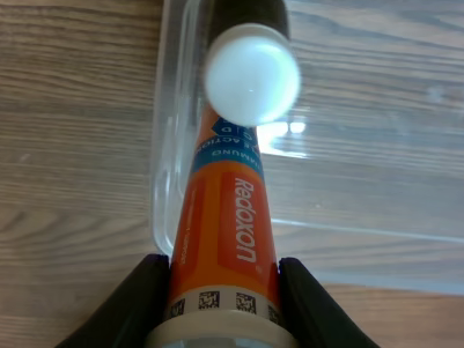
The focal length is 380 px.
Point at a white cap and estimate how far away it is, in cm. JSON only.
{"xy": [252, 68], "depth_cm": 11.0}
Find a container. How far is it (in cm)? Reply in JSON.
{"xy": [424, 152], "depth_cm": 25.7}
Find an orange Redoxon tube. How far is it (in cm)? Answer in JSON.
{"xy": [223, 261], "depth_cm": 8.0}
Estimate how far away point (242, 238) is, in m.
0.087
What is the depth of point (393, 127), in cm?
24.8
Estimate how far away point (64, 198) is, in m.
0.275
